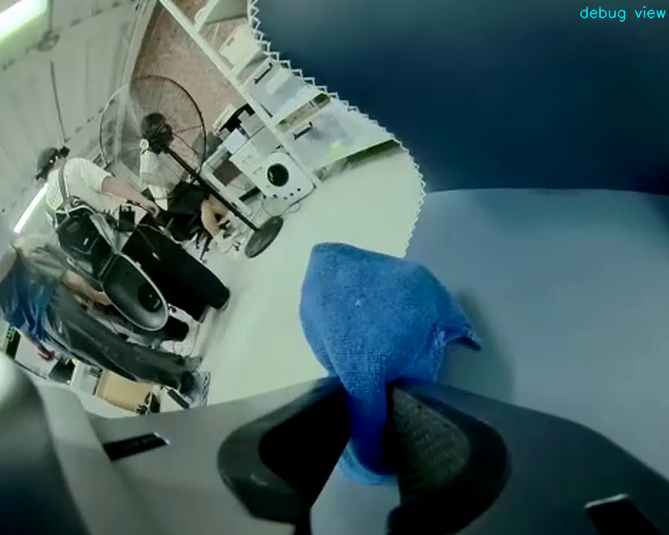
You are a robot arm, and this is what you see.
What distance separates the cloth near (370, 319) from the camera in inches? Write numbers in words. four inches
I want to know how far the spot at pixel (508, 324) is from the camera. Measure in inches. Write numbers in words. four inches
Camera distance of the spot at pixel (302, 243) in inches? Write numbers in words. fifty-three inches
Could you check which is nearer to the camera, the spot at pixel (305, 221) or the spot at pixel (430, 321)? the spot at pixel (430, 321)
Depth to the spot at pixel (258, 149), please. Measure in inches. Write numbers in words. sixty-seven inches
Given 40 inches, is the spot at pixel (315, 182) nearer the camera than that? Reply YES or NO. NO
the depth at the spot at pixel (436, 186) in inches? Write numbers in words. eight inches
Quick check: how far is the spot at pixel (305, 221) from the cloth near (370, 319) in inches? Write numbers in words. fifty-eight inches
